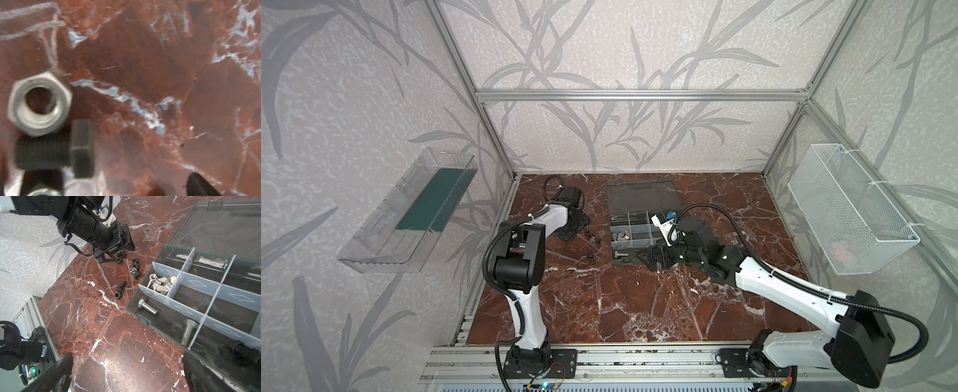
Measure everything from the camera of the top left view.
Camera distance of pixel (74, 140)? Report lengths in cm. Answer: 9.0
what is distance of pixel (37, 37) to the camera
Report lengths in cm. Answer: 8.6
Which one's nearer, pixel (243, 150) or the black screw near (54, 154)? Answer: black screw near (54, 154)
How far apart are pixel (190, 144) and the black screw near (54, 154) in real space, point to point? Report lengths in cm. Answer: 7.5
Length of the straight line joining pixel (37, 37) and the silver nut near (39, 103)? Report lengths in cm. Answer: 2.8
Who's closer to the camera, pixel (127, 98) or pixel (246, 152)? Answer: pixel (127, 98)
